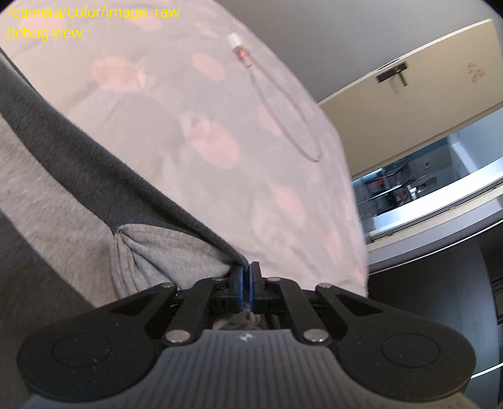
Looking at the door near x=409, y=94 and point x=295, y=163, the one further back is the door near x=409, y=94.
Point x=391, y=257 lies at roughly 1309mm from the camera.
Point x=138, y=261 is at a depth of 130mm.
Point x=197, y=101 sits 286mm from the camera.
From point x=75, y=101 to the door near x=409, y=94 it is 1831mm.
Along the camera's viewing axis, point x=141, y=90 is 219mm out.
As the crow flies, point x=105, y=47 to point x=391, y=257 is 1654mm.
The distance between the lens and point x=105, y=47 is 195mm.
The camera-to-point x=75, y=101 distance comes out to 156mm.
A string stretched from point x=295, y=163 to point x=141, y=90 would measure 307mm.
